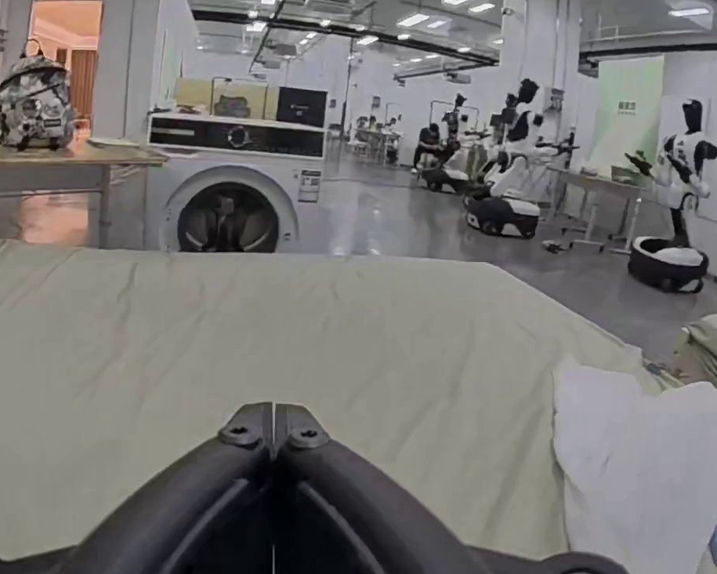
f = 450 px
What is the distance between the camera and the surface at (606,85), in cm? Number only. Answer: 456.0
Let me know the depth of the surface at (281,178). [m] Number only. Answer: 1.403
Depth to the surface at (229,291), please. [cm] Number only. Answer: 74.3
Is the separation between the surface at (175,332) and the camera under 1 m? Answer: yes
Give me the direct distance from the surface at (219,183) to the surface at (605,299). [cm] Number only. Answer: 279.2
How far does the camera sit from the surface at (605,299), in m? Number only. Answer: 2.964
